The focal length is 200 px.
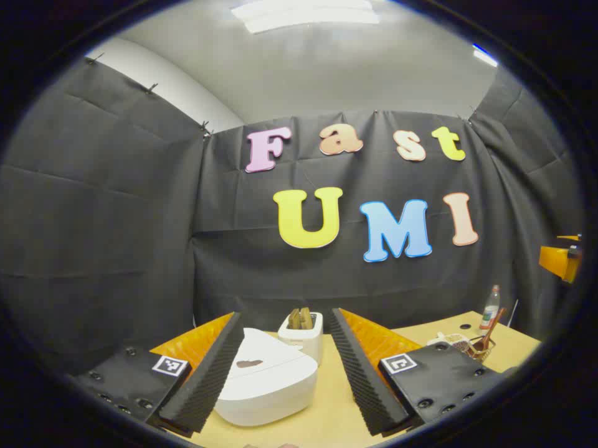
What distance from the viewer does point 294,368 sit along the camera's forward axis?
303mm

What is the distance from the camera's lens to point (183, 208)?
1085 millimetres

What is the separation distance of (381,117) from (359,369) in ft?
4.782

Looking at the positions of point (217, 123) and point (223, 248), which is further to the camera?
point (217, 123)

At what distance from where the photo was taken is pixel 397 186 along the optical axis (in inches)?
37.93

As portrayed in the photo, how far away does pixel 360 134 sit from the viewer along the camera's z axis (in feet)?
3.505

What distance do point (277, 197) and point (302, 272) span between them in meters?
0.470

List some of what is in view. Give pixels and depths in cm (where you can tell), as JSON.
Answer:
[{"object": "white toaster", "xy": [303, 339], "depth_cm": 47.5}, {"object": "bottle", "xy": [489, 307]}, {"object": "small brown button", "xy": [248, 363]}]

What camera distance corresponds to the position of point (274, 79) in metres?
2.017

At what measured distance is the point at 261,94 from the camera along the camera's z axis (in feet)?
7.647

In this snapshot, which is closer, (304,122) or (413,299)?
(413,299)

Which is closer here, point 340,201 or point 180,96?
point 340,201

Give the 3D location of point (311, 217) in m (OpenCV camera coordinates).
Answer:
(0.063, -0.038, 1.020)

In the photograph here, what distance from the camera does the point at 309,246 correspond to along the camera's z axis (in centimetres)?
97.5

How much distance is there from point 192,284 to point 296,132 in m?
1.283

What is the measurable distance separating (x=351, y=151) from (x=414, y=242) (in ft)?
2.181

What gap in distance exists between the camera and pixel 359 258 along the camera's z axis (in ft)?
3.046

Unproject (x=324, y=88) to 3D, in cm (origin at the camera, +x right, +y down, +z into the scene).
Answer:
(41.3, -216.8, 216.0)
